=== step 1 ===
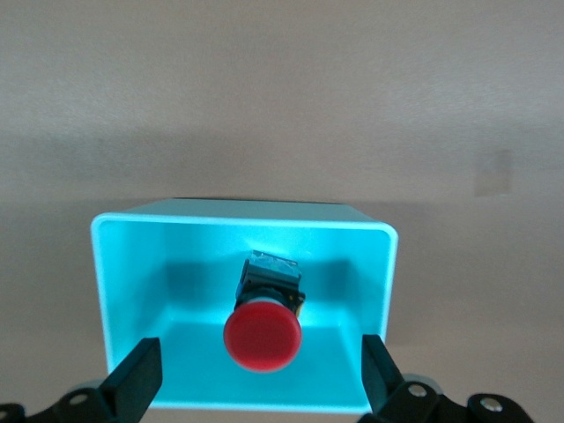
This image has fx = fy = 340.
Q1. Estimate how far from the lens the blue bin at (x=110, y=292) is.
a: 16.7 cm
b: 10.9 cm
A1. a: 16.7 cm

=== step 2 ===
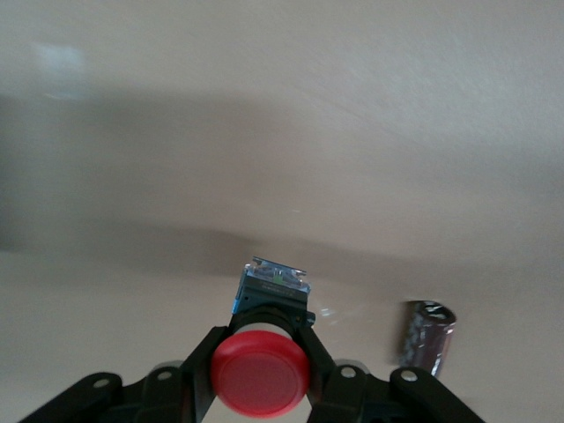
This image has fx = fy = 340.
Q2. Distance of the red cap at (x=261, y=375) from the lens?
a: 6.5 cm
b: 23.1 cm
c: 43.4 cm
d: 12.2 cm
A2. d: 12.2 cm

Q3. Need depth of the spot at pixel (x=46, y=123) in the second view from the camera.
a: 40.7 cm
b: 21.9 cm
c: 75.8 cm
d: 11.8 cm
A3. b: 21.9 cm

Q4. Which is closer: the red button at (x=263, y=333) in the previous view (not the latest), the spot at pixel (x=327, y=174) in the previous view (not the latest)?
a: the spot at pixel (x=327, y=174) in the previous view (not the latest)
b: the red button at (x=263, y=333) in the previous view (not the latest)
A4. b: the red button at (x=263, y=333) in the previous view (not the latest)

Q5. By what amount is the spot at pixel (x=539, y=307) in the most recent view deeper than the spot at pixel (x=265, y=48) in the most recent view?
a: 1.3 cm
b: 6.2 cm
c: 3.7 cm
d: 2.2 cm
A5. b: 6.2 cm

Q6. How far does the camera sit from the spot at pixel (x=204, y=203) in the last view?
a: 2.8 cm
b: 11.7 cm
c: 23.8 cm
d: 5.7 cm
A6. c: 23.8 cm

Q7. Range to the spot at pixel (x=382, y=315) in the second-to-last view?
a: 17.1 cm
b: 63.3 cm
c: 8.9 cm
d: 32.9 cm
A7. a: 17.1 cm

